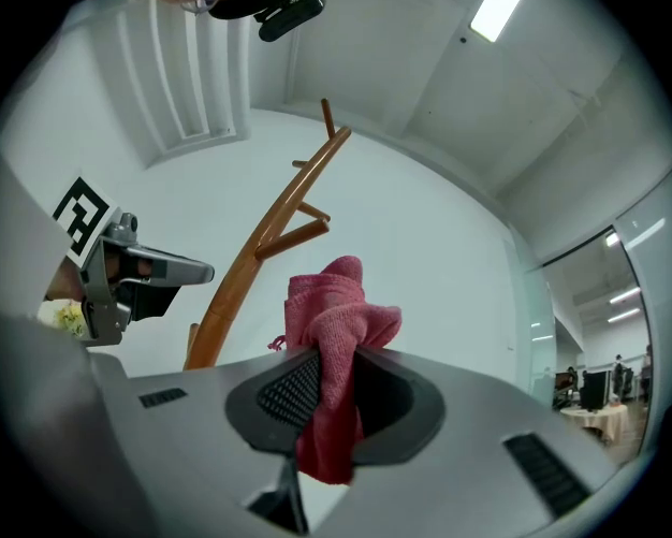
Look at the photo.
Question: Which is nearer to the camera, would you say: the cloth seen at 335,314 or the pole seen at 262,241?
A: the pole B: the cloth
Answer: B

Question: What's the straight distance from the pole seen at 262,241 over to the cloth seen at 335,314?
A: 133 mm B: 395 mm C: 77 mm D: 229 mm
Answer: A

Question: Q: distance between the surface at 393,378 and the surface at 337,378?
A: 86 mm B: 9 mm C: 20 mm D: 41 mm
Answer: D

